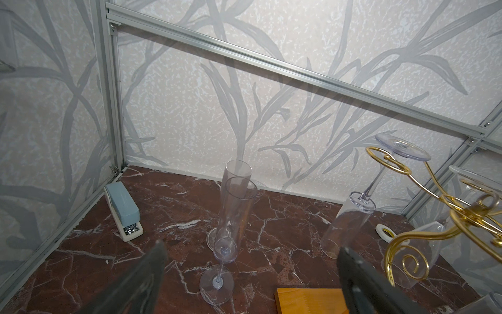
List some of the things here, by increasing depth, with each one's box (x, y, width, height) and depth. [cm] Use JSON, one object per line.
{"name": "wooden block", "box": [275, 288, 74, 26], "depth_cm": 35.5}
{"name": "blue stapler", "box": [104, 182, 39, 60], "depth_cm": 36.6}
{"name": "white tape roll", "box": [375, 224, 22, 19], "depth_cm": 64.1}

